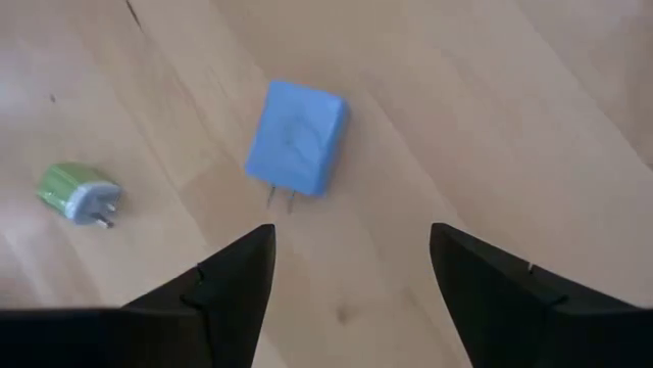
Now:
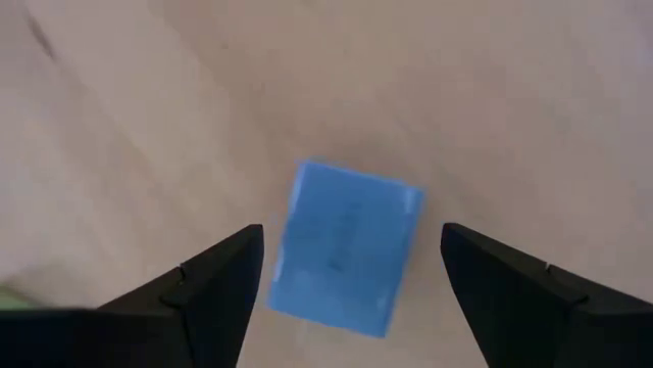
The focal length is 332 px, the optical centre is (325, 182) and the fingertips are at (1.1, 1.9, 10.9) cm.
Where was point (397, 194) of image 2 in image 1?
[330, 102]
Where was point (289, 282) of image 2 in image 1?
[259, 155]
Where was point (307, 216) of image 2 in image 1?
[274, 113]
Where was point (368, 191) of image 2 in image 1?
[312, 99]
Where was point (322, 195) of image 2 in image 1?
[284, 100]
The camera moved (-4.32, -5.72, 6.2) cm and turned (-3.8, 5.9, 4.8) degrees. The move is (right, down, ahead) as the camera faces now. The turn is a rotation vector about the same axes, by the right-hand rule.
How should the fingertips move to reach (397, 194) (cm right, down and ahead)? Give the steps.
Match in image 1: (330, 102)
Lens distortion: small
Without the rotation = (330, 102) rotated by (3.8, -5.9, -4.8) degrees = (288, 79)
Parallax in y = 79 − 194 = -115 px
Pixels from centre = 79 − 182 = -103 px
Depth = (focal length × move down − pixels from centre × move ahead) / parallax = (332 × (-5.72) − (-103) × 6.2) / (-115) = (-1899.04 − (-638.6)) / (-115) = -1260.44 / (-115) = 11.0 cm
Right of the camera = (x − centre x) × depth / focal length = (397 − 325) × 11.0 / 332 = 2.4 cm
Down from the camera = (y − centre y) × depth / focal length = (194 − 182) × 11.0 / 332 = 0.4 cm
Offset = (right, down, depth) − fingertips = (2.4, 0.4, 11.0) − (1.1, 1.9, 10.9) = (1.3, -1.5, 0.1) cm
Between the fingers? maybe
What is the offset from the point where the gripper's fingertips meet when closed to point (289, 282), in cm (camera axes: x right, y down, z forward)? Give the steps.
Match in image 1: (259, 155)
Lens distortion: small
Without the rotation = (259, 155) rotated by (3.8, -5.9, -4.8) degrees = (219, 139)
Parallax in y = 139 − 282 = -143 px
Pixels from centre = 139 − 182 = -43 px
Depth = (focal length × move down − pixels from centre × move ahead) / parallax = (332 × (-5.72) − (-43) × 6.2) / (-143) = (-1899.04 − (-266.6)) / (-143) = -1632.44 / (-143) = 11.4 cm
Right of the camera = (x − centre x) × depth / focal length = (289 − 325) × 11.4 / 332 = -1.2 cm
Down from the camera = (y − centre y) × depth / focal length = (282 − 182) × 11.4 / 332 = 3.4 cm
Offset = (right, down, depth) − fingertips = (-1.2, 3.4, 11.4) − (1.1, 1.9, 10.9) = (-2.3, 1.5, 0.5) cm
Between the fingers? maybe
